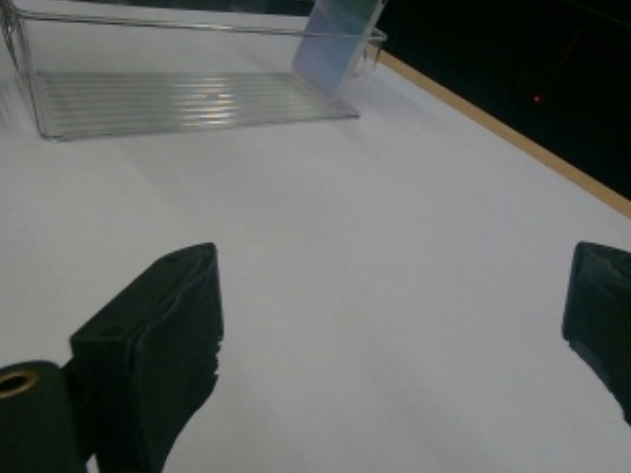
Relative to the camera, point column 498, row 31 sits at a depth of 153 centimeters.
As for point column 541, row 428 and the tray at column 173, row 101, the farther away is the tray at column 173, row 101.
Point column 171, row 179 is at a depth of 28 centimeters.
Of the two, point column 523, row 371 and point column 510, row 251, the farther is point column 510, row 251.
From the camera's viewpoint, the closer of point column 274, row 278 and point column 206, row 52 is point column 274, row 278.
